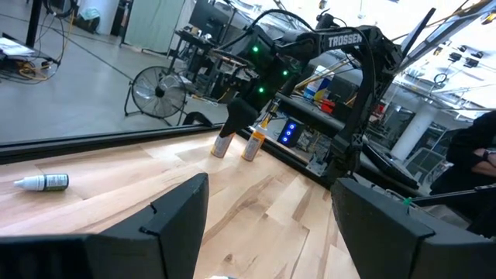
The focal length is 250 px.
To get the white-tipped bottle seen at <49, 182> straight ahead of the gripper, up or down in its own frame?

Down

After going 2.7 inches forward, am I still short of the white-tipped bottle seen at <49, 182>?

Yes

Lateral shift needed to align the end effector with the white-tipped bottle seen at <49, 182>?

Left by 9.9 inches

